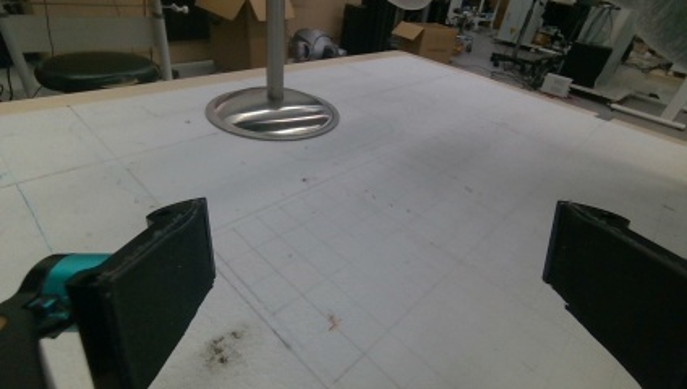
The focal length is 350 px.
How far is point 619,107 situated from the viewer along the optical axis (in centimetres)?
272.2

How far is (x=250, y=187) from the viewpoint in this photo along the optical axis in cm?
28.3

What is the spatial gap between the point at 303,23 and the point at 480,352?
2805 millimetres

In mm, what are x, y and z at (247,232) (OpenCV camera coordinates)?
(-65, 25, 237)

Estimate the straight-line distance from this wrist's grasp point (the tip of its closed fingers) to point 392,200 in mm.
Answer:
183

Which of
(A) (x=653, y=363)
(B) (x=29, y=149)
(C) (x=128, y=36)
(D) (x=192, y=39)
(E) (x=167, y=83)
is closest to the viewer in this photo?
(A) (x=653, y=363)

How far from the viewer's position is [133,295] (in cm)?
6.2

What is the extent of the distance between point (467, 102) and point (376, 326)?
1.524ft

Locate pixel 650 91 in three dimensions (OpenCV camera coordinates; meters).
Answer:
(2.799, -0.942, 3.184)

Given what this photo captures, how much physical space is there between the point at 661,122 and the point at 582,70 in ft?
2.267

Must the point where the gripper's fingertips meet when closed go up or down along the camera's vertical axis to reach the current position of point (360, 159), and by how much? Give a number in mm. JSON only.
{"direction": "up", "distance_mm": 42}

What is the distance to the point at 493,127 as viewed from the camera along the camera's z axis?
47.7 cm

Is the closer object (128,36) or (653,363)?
(653,363)

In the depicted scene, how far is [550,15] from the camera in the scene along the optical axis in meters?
3.278

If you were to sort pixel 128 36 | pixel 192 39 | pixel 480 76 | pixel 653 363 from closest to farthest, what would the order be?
pixel 653 363, pixel 480 76, pixel 128 36, pixel 192 39

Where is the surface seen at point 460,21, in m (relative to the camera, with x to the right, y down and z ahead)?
(1.256, -1.853, 3.749)

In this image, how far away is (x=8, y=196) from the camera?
9.28 inches

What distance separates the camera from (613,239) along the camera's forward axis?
0.070 m

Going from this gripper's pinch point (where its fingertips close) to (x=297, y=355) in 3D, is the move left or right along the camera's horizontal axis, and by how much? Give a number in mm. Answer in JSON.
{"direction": "left", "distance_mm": 32}

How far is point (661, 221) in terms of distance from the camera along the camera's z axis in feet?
1.064

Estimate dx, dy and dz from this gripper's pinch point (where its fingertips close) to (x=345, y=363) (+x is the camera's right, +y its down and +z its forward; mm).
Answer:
(-9, 74, 55)

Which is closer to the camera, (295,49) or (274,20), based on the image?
(274,20)

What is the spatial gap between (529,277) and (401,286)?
0.093 m

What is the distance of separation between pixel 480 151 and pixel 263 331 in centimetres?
32.4

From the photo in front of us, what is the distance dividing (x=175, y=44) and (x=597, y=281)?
2.565 meters

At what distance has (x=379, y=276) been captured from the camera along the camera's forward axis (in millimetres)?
219
